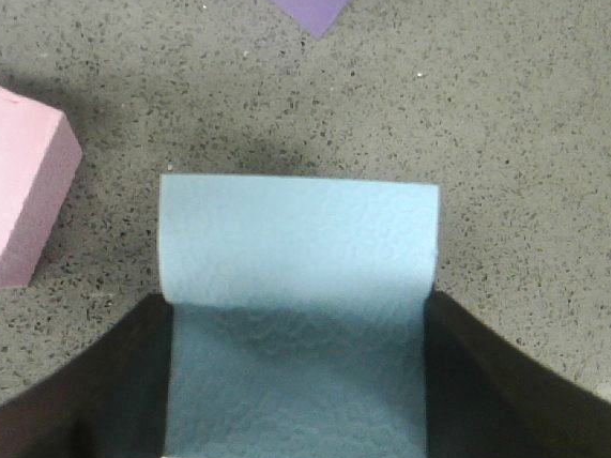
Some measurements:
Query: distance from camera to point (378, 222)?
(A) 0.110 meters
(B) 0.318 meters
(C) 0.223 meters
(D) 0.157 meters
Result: (A) 0.110 meters
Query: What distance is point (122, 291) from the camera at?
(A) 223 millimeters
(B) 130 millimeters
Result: (A) 223 millimeters
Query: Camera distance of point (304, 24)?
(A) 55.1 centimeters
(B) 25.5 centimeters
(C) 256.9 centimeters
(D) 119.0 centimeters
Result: (B) 25.5 centimeters
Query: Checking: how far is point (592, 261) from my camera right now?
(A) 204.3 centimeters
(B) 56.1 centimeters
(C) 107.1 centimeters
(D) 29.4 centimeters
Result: (D) 29.4 centimeters
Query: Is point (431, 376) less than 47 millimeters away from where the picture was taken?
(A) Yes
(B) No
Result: (B) No
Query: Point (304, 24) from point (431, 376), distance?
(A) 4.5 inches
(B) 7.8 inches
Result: (B) 7.8 inches
